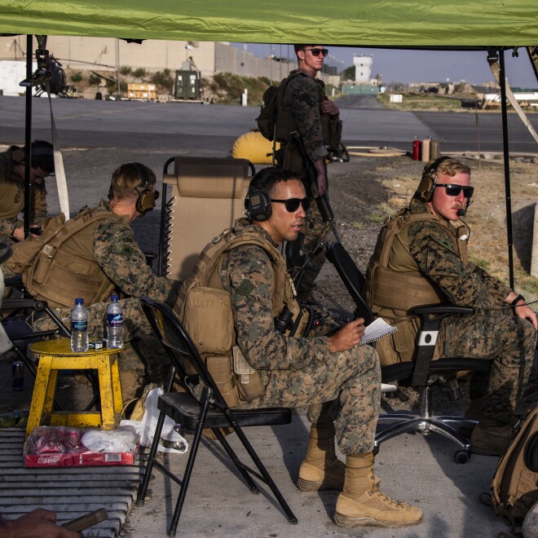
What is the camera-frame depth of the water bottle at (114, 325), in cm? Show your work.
Edge pixels: (114, 294), (114, 349)
Real size parallel to the image plane ~ 29.1 cm
Size in pixels = 349 - 294 = 55 px
Focal length ~ 880 px
Depth = focal length * real size / size in pixels = 880 * 29.1 / 55 = 465.6 cm
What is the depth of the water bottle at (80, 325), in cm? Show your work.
Edge pixels: (79, 298), (79, 352)
Real size parallel to the image plane ~ 27.7 cm
Size in pixels = 352 - 298 = 54 px
Depth = focal length * real size / size in pixels = 880 * 27.7 / 54 = 451.4 cm
